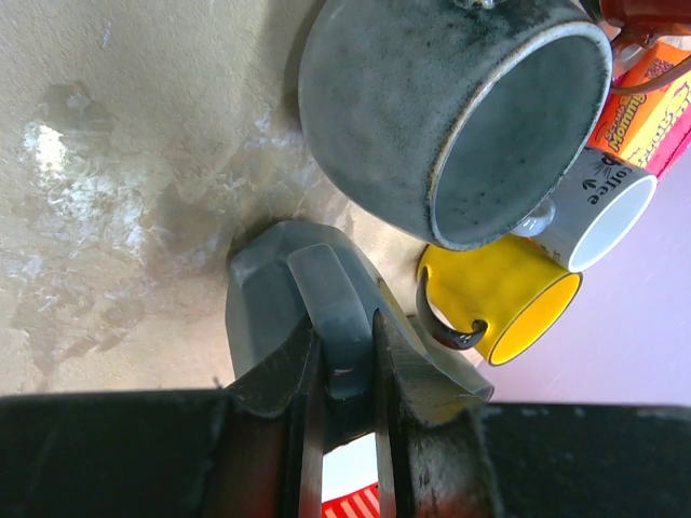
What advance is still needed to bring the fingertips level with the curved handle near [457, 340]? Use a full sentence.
Ignoring sideways offset, the curved handle near [457, 340] is ahead of the fingertips along the gripper's pointing direction by 5.0cm.
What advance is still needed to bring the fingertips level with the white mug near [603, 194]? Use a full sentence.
Ignoring sideways offset, the white mug near [603, 194] is ahead of the fingertips along the gripper's pointing direction by 9.0cm.
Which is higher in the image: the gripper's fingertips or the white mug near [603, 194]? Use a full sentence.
The white mug near [603, 194] is higher in the image.
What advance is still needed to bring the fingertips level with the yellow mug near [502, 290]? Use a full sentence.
Ignoring sideways offset, the yellow mug near [502, 290] is ahead of the fingertips along the gripper's pointing direction by 7.9cm.
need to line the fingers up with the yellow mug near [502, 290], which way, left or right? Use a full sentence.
Compared with the jaws, the yellow mug near [502, 290] is off to the right.
